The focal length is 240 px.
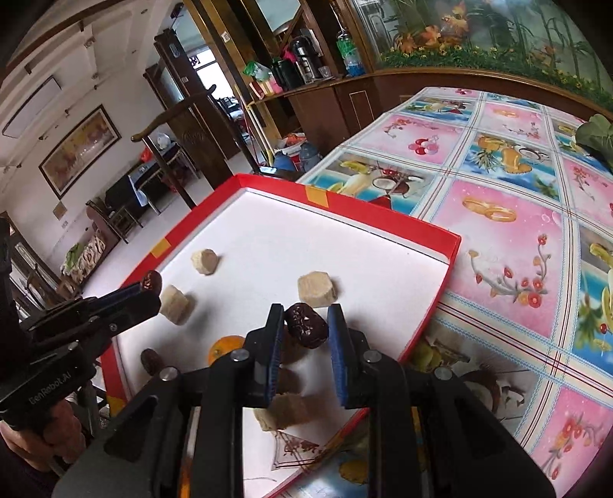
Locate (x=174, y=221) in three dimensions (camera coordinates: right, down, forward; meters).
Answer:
(-1.566, -0.369, 2.536)

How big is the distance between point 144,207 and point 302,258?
4093mm

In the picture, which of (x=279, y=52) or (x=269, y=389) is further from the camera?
(x=279, y=52)

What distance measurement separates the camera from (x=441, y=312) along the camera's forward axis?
0.406 ft

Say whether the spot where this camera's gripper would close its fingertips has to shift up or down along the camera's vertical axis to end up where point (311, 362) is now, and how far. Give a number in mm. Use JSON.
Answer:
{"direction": "down", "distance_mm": 28}

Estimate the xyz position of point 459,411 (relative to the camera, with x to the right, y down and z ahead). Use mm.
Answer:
(48, 49, 48)

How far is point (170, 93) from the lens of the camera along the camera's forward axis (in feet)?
10.354

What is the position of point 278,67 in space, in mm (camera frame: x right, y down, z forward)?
(-166, -1220, 1203)

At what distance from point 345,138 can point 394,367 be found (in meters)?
1.525

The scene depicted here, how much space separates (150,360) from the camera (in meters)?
0.146

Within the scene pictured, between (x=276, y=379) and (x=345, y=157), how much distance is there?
10.48 inches

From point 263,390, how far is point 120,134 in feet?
17.125

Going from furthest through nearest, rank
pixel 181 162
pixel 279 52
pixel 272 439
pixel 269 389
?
pixel 181 162
pixel 279 52
pixel 272 439
pixel 269 389

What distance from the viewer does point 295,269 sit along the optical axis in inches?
7.09

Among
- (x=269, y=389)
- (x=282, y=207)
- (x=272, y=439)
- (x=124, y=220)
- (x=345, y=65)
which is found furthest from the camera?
(x=124, y=220)

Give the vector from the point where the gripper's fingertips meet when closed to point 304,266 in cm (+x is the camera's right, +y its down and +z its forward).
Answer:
(-0.1, -2.6, 5.0)

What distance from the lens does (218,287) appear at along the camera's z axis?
0.194m

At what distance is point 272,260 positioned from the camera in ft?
0.636

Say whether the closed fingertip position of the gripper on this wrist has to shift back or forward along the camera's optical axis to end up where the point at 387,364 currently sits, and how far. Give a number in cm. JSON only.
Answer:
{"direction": "back", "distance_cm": 5.8}

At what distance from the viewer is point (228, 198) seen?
282mm

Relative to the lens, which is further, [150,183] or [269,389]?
[150,183]

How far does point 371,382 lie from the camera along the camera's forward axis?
2.68 inches

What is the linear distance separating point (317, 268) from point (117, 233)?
399.3 centimetres

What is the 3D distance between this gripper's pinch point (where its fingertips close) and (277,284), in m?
0.052

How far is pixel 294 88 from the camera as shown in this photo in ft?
4.345

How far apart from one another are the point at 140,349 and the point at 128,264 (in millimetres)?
2988
